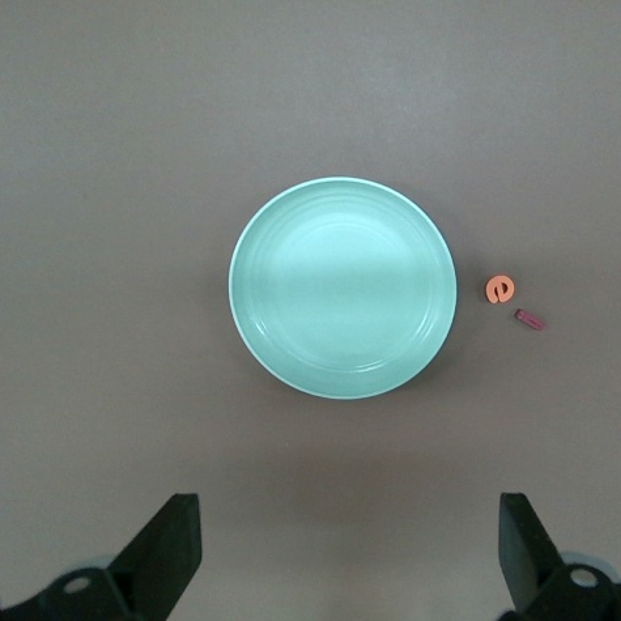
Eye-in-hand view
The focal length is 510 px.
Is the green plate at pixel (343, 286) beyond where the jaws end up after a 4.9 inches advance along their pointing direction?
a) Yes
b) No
a) Yes
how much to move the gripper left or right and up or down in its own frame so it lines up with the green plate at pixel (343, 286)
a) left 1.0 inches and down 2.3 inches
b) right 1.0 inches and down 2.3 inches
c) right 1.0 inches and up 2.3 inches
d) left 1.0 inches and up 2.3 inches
d) left 1.0 inches and up 2.3 inches
